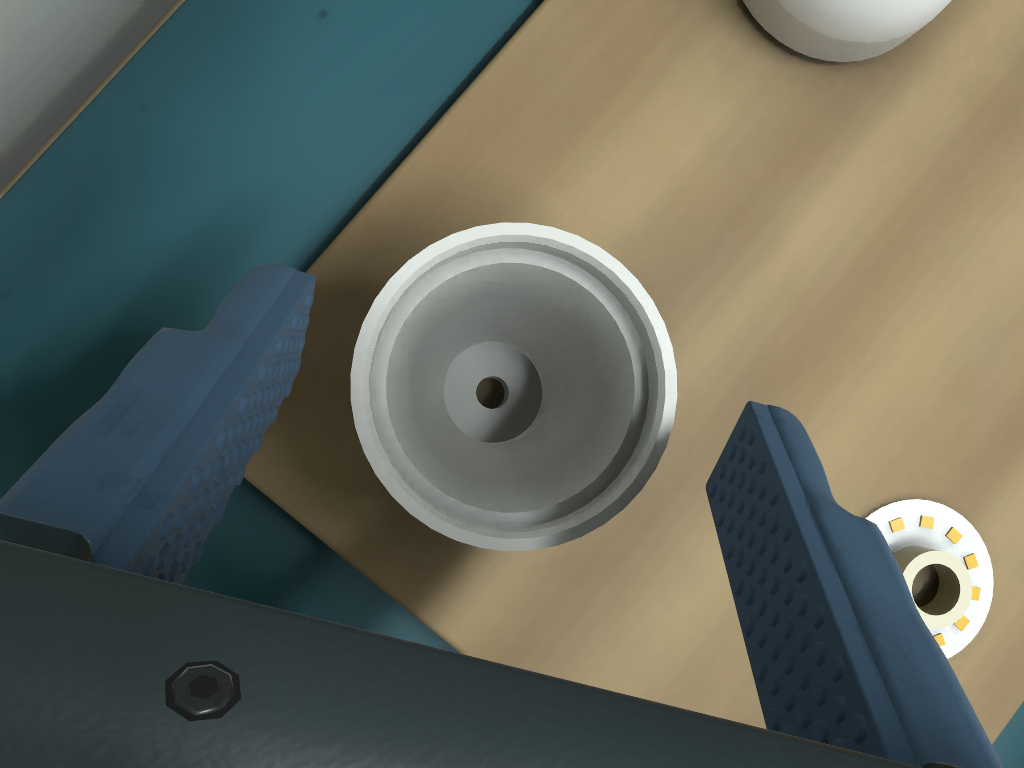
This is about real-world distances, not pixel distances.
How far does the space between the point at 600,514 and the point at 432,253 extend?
57 millimetres

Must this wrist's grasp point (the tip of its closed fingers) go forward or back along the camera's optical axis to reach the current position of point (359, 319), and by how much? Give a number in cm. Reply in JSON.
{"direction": "forward", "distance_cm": 6.5}

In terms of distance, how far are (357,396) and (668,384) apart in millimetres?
57

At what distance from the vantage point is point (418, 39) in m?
0.23

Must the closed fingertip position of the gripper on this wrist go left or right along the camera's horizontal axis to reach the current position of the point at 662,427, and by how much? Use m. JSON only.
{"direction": "right", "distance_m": 0.026}

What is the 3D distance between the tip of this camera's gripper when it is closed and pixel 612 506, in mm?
29

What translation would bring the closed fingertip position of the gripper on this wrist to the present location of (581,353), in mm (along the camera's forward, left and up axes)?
(30, -13, 7)

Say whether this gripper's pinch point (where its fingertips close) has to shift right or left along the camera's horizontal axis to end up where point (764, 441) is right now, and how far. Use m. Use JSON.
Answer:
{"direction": "right", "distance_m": 0.039}

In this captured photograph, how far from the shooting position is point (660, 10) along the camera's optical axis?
0.751ft

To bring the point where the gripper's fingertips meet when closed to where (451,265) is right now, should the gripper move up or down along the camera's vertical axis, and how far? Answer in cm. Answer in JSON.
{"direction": "up", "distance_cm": 2.3}

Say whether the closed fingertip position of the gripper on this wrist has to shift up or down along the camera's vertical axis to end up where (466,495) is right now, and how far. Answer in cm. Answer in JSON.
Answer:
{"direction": "down", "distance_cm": 2.1}

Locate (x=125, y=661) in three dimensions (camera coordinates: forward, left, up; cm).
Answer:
(5.7, 2.5, -1.8)

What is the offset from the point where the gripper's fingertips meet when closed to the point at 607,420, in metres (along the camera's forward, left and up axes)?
(0.022, -0.018, -0.007)

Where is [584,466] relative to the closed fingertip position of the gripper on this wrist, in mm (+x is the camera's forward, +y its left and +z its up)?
(20, -13, -16)

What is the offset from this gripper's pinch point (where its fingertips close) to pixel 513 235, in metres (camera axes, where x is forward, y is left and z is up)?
(0.006, 0.001, 0.028)

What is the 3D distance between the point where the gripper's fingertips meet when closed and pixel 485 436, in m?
0.06

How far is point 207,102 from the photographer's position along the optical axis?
0.23 m

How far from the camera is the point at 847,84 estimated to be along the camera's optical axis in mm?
234

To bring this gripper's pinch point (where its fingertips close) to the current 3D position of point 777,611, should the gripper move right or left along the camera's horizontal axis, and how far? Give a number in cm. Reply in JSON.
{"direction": "right", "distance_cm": 3.5}

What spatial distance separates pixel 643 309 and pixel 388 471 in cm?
5.5
